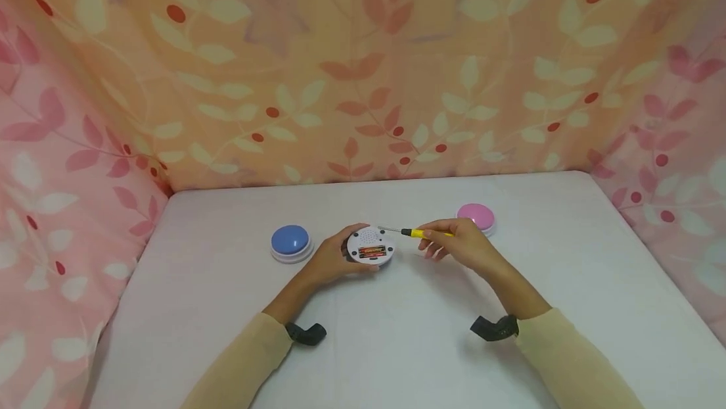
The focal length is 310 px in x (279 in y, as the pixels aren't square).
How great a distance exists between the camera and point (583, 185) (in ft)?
2.37

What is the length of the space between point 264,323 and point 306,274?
0.10 meters

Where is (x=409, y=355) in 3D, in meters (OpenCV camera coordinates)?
(0.071, 0.256, 0.459)

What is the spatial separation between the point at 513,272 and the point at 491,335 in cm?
9.9

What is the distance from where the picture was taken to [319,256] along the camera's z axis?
522 mm

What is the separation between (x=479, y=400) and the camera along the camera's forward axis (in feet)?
1.34

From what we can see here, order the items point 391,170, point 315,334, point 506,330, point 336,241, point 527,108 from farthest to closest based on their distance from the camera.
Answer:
point 391,170
point 527,108
point 336,241
point 315,334
point 506,330

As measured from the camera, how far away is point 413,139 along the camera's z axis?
2.183ft

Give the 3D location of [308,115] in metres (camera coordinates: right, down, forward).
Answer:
(-0.104, -0.188, 0.597)

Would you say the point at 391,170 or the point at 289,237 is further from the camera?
the point at 391,170

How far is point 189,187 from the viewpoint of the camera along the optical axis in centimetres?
74.5

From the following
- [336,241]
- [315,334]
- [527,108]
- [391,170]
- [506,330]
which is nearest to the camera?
[506,330]

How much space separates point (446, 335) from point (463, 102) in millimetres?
466

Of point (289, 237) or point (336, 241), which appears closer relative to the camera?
point (336, 241)

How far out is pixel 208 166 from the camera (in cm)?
69.3

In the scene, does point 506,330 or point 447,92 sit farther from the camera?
point 447,92

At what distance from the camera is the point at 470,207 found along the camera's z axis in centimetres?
64.5

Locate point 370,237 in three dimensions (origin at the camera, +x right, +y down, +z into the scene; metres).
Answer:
(0.013, 0.070, 0.579)

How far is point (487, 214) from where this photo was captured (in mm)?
624

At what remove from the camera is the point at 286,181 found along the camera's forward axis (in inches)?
29.80

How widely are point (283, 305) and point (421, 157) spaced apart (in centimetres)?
45.5

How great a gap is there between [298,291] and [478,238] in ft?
0.97

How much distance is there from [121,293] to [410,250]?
1.806ft
